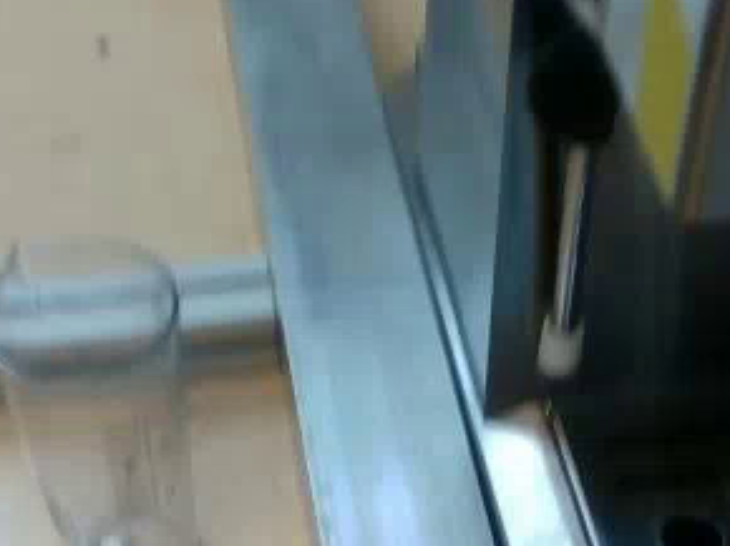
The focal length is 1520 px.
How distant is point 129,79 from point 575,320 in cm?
31.2

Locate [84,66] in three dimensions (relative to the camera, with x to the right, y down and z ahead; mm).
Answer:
(-122, -90, 698)

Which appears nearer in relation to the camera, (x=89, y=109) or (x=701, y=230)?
(x=701, y=230)

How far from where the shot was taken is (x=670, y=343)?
46.4 centimetres

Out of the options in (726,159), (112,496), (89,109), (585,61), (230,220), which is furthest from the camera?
(89,109)

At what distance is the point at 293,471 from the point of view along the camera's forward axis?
0.53m

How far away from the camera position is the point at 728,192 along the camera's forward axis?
0.27 metres

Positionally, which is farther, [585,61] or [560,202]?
[560,202]

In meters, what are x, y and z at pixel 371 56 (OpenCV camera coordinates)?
(0.003, -0.087, 0.624)

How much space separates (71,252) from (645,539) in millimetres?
185

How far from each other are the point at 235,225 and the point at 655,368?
0.21 metres

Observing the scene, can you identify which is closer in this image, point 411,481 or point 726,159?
point 726,159

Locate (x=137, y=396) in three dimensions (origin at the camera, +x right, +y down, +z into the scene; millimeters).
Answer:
(-62, 34, 426)

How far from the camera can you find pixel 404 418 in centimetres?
48.1

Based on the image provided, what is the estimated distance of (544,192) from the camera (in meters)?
0.42

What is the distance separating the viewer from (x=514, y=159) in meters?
0.42

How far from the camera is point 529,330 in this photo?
0.46 metres

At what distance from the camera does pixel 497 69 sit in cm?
41.4

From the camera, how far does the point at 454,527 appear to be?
45.0 centimetres

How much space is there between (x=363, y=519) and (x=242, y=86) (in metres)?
0.22

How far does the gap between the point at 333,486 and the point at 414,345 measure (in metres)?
0.06

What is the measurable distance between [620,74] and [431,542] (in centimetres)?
18.9

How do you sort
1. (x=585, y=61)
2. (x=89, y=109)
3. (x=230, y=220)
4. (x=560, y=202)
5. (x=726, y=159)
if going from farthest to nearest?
(x=89, y=109) → (x=230, y=220) → (x=560, y=202) → (x=585, y=61) → (x=726, y=159)
